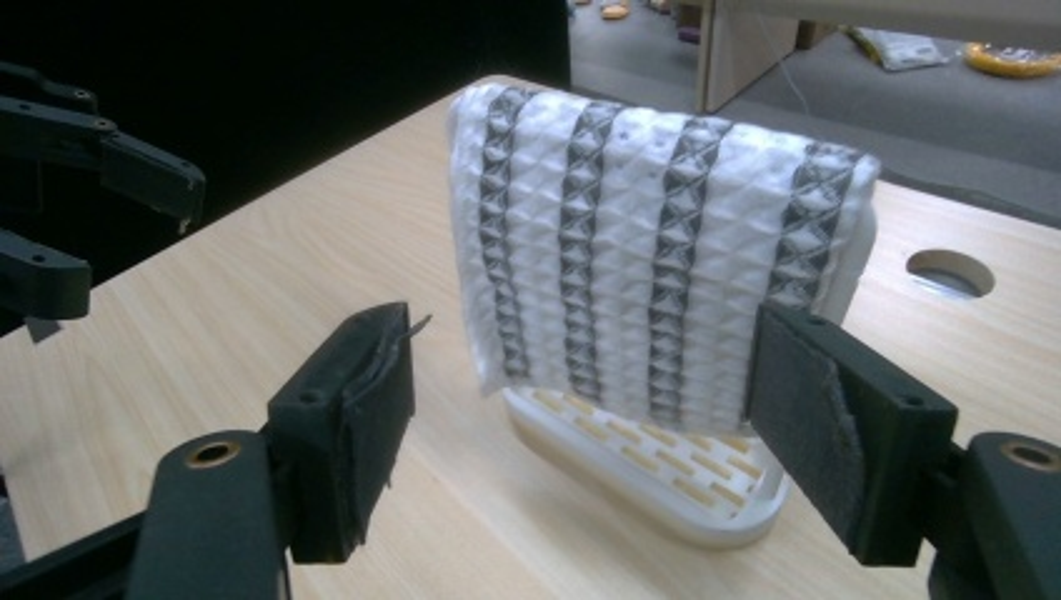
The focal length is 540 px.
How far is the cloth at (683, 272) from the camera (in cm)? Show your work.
Real size ≈ 14.3 cm
Endpoints: (454, 233), (848, 300)
Apparent size = √((848 − 454)² + (300 − 233)²) = 400 px
Distance = focal length × real size ÷ apparent size = 540 × 14.3 ÷ 400 = 19.3 cm
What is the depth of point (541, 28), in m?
1.426
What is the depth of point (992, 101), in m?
1.571
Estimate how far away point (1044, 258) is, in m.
0.356
